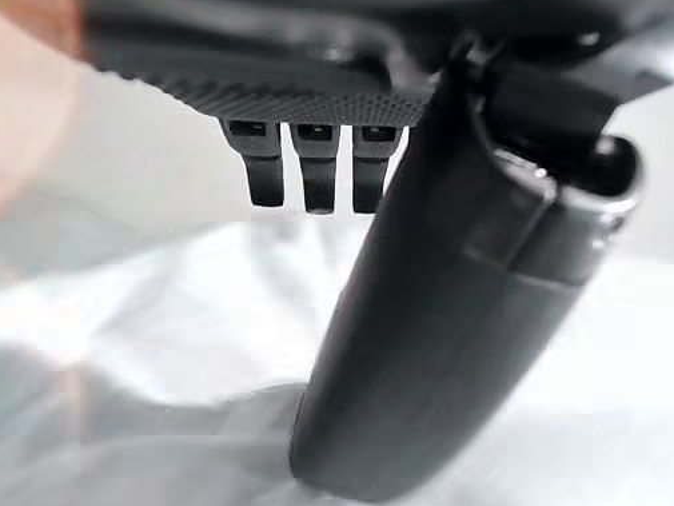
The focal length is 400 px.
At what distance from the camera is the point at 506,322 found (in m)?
0.063

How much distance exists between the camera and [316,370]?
0.335ft

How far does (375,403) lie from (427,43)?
0.221 ft

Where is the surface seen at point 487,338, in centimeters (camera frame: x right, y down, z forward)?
(2.5, 1.4, 6.5)

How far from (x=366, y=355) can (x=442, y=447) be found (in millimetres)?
30

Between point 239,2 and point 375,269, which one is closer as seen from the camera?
point 239,2

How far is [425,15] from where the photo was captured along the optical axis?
1.89 inches

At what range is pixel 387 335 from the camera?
7.4 centimetres

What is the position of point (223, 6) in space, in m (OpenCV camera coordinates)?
(-0.013, -0.029, 0.049)

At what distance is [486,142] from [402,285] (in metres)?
0.027

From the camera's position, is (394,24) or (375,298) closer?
(394,24)

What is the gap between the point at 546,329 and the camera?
0.065 meters

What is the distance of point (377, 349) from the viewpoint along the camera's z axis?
77mm

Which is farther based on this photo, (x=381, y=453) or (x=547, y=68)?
(x=381, y=453)

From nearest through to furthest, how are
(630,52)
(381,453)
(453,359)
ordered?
(630,52)
(453,359)
(381,453)

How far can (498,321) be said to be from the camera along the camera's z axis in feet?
0.206

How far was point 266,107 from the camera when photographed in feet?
0.240

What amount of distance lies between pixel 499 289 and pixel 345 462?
70mm

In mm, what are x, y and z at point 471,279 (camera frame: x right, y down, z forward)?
(20, 4, 60)

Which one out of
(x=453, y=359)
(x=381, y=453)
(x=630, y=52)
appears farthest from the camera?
(x=381, y=453)

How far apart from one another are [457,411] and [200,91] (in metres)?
0.075

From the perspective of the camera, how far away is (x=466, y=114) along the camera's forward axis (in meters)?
0.053
